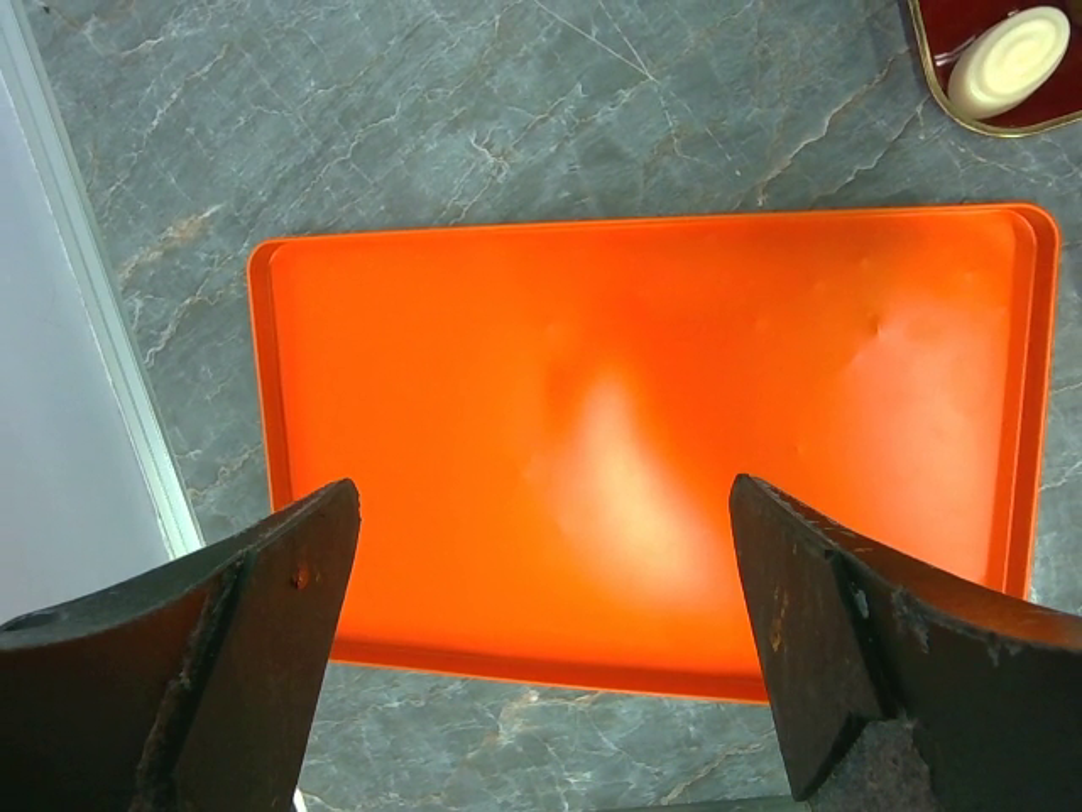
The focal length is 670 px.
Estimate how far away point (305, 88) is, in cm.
29.0
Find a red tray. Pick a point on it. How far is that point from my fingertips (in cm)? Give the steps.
Where the fingertips would meet: at (543, 491), depth ≈ 14.9 cm
Red tray: at (543, 401), depth ≈ 29.1 cm
Forward = object depth − fingertip depth = 29.1 − 14.9 = 14.2 cm
Right of the fingertips ≈ -0.2 cm
Down from the fingertips ≈ -2.1 cm
Straight-line distance = √(forward² + right² + down²) = √(14.2² + (-0.2)² + (-2.1)²) = 14.4 cm
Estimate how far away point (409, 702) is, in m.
0.33
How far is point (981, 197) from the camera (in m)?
0.24
